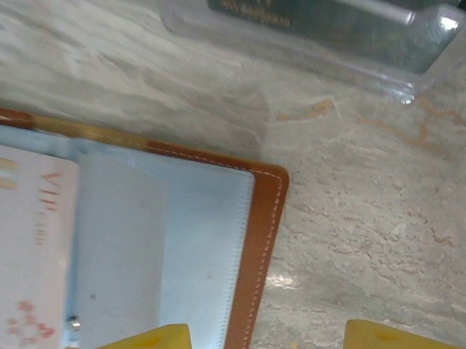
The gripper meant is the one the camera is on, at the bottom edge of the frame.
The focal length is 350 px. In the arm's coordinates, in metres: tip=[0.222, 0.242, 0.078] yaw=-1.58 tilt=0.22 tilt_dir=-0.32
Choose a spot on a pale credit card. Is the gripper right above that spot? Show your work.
Pale credit card: at (20, 252)
Going straight down, the gripper lands at: (258, 258)
Gap right in the picture ≈ -0.094 m
Gap up in the picture ≈ 0.010 m
Picture right, in the arm's axes = (cos(yaw), sin(yaw)) = (cos(-1.58), sin(-1.58)) = (-0.009, -1.000)
Picture up, in the arm's axes = (-sin(yaw), cos(yaw)) = (1.000, -0.009)
Move = gap right × picture right + gap up × picture up = -0.094 × (-0.009, -1.000) + 0.010 × (1.000, -0.009) = (0.011, 0.094) m
New position = tip + move = (0.222, 0.242) + (0.011, 0.094) = (0.233, 0.336) m
Length of the move = √(0.011² + 0.094²) = 0.095 m
Lined up (within 0.02 m)? 0.095 ≥ 0.02, so no
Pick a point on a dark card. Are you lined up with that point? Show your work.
Dark card: at (272, 13)
Going straight down, the gripper lands at: (258, 258)
Gap right in the picture ≈ 0.009 m
Gap up in the picture ≈ 0.098 m
Picture right, in the arm's axes = (cos(yaw), sin(yaw)) = (cos(-1.58), sin(-1.58)) = (-0.009, -1.000)
Picture up, in the arm's axes = (-sin(yaw), cos(yaw)) = (1.000, -0.009)
Move = gap right × picture right + gap up × picture up = 0.009 × (-0.009, -1.000) + 0.098 × (1.000, -0.009) = (0.098, -0.010) m
New position = tip + move = (0.222, 0.242) + (0.098, -0.010) = (0.320, 0.232) m
Length of the move = √(0.098² + (-0.010)²) = 0.099 m
Lined up (within 0.02 m)? 0.099 ≥ 0.02, so no
